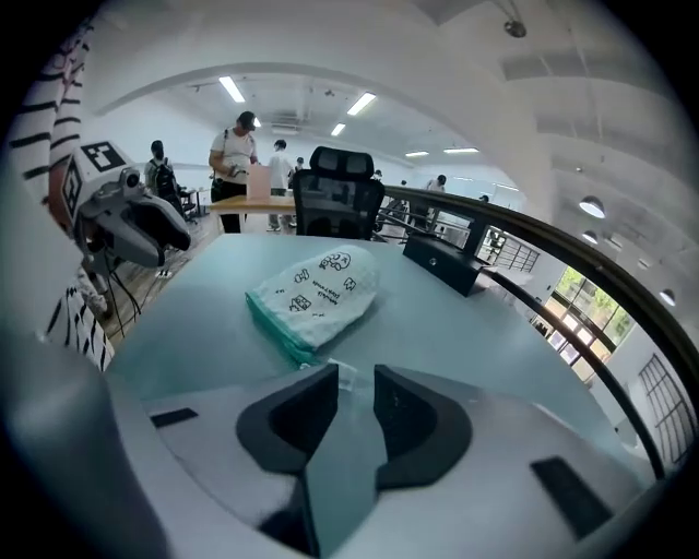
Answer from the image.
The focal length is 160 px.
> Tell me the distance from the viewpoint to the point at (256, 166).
About 118.1 centimetres.
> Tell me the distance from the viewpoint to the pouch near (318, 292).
About 22.8 centimetres.
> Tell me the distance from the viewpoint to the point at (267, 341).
About 17.9 centimetres.
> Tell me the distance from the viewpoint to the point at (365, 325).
About 23.4 centimetres.
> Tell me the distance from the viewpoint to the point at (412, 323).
About 25.3 centimetres.
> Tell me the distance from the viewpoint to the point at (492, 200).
About 343.4 centimetres.
